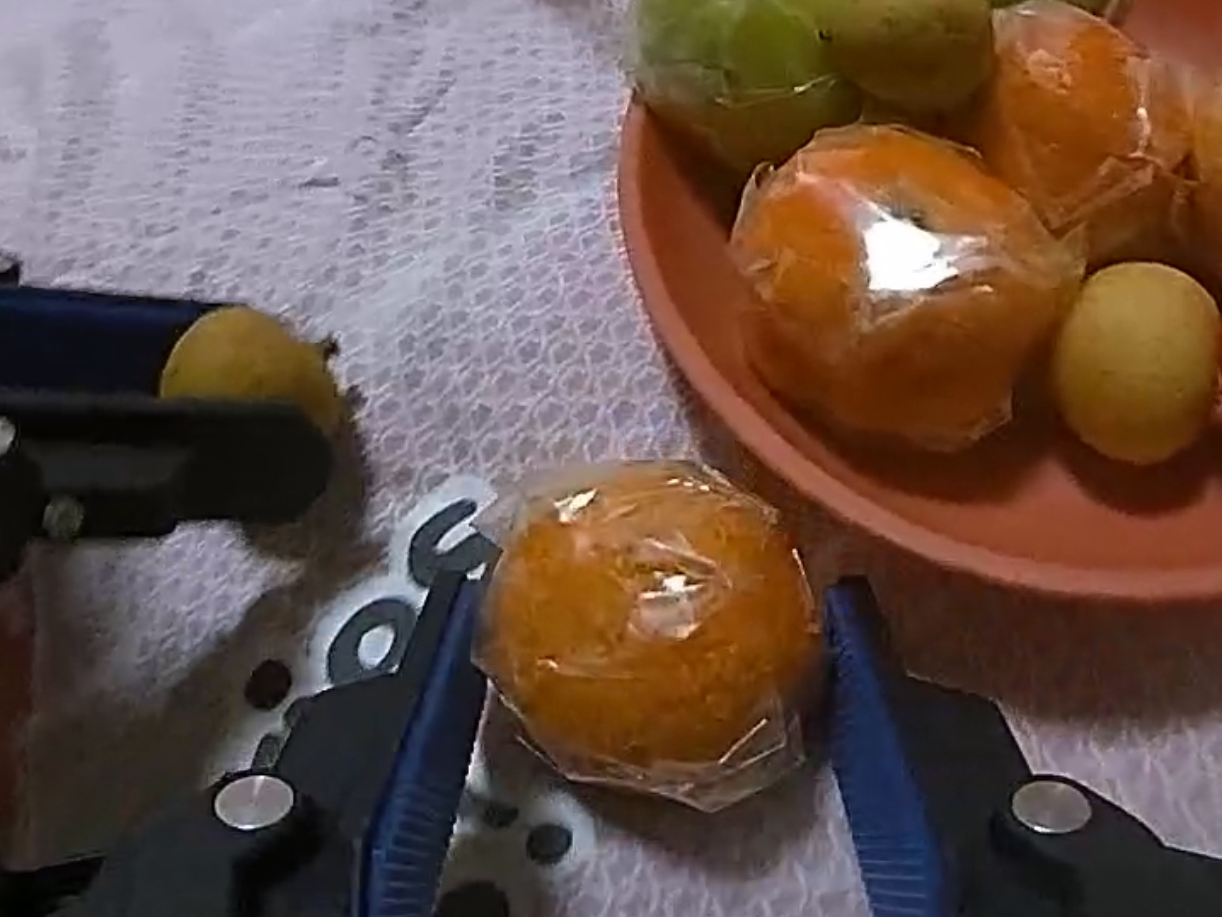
Q: Is the orange at [902, 282] small enough across to fit a 10 centimetres opening?
A: yes
